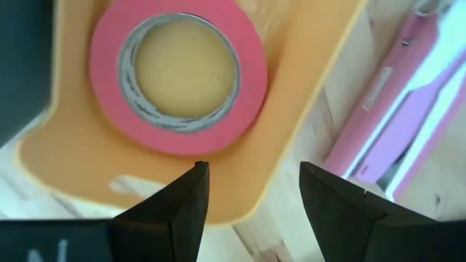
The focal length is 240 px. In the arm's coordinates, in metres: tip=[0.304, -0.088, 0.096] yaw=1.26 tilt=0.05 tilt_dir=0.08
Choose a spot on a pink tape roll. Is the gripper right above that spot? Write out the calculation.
Pink tape roll: pixel (177, 135)
Going straight down, the gripper lands at: (248, 126)
Gap right in the picture ≈ -0.051 m
Gap up in the picture ≈ -0.008 m
Picture right, in the arm's axes = (cos(yaw), sin(yaw)) = (cos(1.26), sin(1.26)) = (0.306, 0.952)
Picture up, in the arm's axes = (-sin(yaw), cos(yaw)) = (-0.952, 0.306)
Move = gap right · picture right + gap up · picture up = -0.051 · (0.306, 0.952) + (-0.008) · (-0.952, 0.306) = (-0.008, -0.051) m
Target = tip + move = (0.304, -0.088) + (-0.008, -0.051) = (0.296, -0.139) m
Length of the move = √((-0.008)² + (-0.051)²) = 0.052 m
Lined up (within 0.02 m)? 0.052 ≥ 0.02, so no
